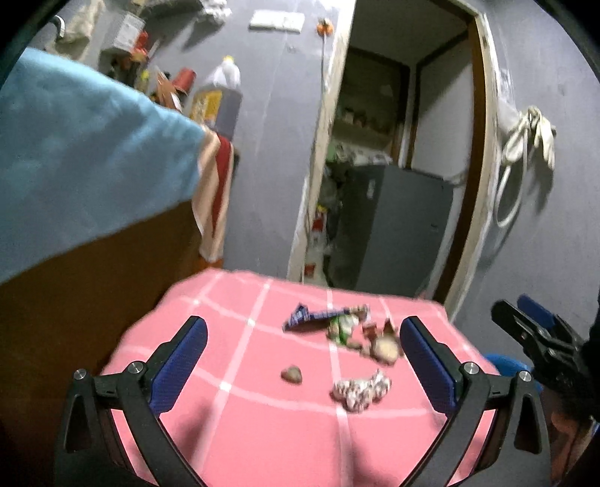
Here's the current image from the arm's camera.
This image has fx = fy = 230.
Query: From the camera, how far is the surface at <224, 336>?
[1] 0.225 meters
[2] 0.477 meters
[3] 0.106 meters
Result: 1
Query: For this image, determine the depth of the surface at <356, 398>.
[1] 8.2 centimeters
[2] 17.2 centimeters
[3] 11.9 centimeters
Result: 2
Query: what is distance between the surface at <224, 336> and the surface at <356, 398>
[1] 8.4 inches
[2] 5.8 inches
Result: 2
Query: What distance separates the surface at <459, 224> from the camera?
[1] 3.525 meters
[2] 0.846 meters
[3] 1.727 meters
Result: 2
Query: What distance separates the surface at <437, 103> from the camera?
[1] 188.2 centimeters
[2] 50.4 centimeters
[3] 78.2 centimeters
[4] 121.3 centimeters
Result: 4
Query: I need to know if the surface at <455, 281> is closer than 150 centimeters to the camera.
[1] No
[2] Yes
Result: 2
